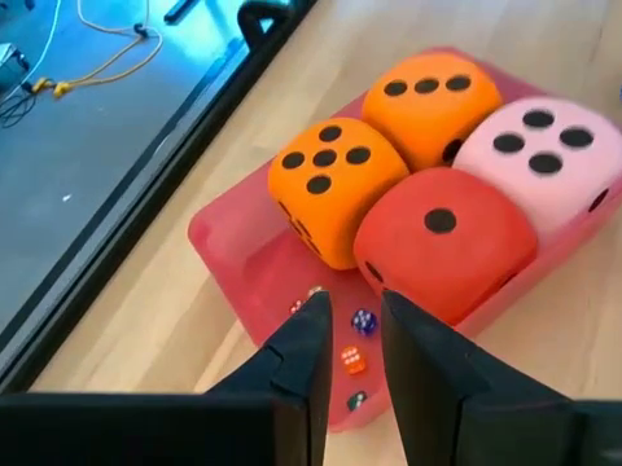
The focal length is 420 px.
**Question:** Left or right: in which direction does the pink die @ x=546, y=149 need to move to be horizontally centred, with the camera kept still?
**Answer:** Left

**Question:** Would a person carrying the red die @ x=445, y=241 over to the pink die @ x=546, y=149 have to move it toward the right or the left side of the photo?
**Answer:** Right

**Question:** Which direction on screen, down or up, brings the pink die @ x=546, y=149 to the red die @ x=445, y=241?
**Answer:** Down

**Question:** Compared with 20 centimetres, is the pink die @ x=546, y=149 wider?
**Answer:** No

